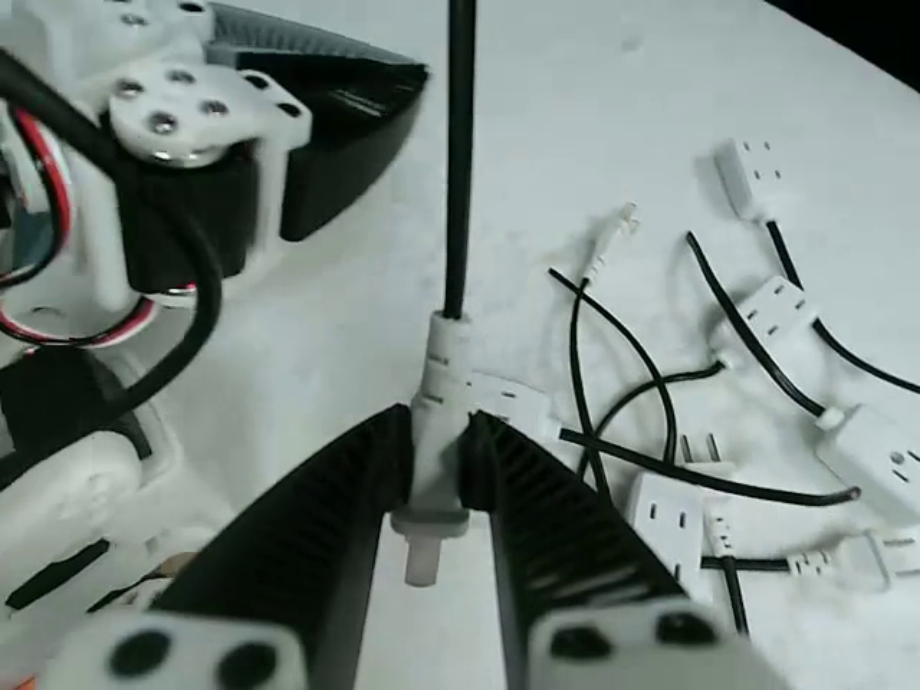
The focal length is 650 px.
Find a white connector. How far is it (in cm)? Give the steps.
Pixel: (870, 561)
Opposite edges: (852, 536), (856, 589)
Size in pixels = √((856 - 852)² + (589 - 536)²) = 53 px
Real size ≈ 2.3 cm
Depth = focal length × real size / size in pixels = 650 × 2.3 / 53 = 28.2 cm
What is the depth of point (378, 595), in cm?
26.6
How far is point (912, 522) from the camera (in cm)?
28.0
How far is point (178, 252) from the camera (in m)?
0.138
